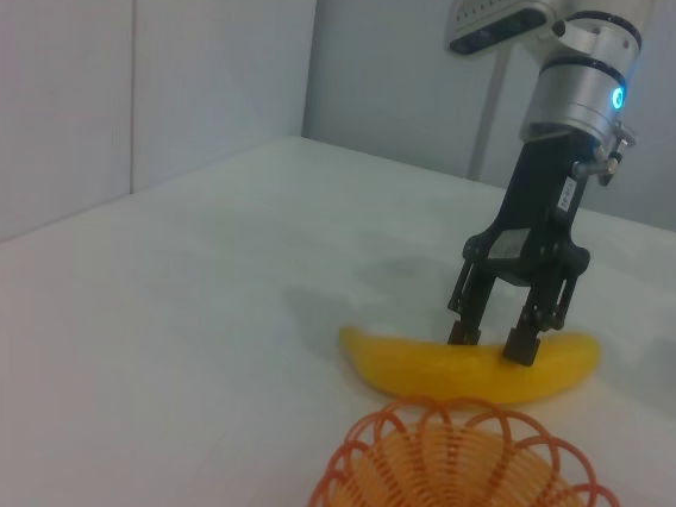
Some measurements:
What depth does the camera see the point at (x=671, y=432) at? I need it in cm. 46.3 cm
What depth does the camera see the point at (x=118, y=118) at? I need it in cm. 63.2 cm
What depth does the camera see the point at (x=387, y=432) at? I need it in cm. 36.8 cm
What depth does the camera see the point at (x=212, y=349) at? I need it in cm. 47.3 cm
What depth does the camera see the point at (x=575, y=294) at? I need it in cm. 63.7 cm
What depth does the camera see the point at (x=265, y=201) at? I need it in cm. 73.5 cm
